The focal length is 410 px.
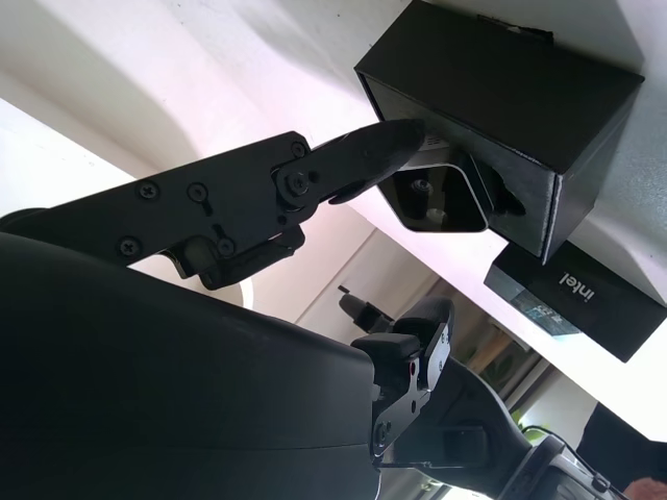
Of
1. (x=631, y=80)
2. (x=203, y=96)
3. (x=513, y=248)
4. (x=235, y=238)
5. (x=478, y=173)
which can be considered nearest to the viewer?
(x=235, y=238)

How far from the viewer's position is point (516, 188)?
0.462 ft

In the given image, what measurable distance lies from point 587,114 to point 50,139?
0.735 meters

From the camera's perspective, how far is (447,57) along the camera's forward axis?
14.0 centimetres

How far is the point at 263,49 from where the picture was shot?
39.5 cm

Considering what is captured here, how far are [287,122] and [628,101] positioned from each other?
1.896ft

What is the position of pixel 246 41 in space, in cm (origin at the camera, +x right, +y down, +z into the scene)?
(-9.7, -21.4, 41.5)

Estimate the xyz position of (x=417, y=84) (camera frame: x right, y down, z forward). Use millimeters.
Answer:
(26, -57, 141)

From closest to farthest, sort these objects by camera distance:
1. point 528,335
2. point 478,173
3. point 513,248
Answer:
point 478,173
point 513,248
point 528,335

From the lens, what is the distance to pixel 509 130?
0.123m

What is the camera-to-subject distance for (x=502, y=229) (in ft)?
0.614

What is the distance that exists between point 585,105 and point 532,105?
14 mm

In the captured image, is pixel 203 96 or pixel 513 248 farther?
pixel 203 96

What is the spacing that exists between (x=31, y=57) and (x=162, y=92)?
0.211 meters

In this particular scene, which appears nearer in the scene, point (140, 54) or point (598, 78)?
point (598, 78)

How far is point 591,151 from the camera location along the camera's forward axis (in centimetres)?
12.1

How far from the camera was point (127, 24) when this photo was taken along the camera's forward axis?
28.20 inches

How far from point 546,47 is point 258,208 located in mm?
106

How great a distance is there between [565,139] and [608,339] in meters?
0.165

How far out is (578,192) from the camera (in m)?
0.142

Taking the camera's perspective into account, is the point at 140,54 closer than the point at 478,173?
No

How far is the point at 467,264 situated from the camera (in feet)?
1.709

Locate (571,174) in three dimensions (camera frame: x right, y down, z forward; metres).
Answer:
(0.067, -0.023, 0.119)
